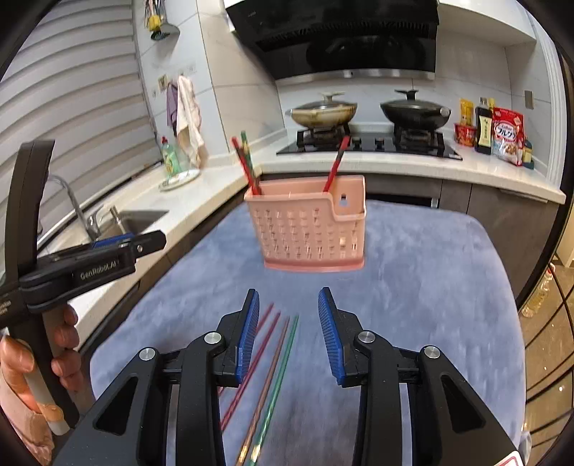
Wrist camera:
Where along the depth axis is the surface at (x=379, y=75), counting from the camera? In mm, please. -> The camera is 844 mm from the surface at (x=379, y=75).
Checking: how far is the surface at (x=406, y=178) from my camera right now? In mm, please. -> Roughly 653 mm from the viewpoint.
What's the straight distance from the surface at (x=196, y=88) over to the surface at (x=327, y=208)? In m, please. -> Somewhere around 0.851 m.
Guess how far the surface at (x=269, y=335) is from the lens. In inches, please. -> It's 11.8 in away.
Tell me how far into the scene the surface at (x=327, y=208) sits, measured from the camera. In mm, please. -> Depth: 315 mm.
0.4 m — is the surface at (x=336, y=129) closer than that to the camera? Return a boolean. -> False
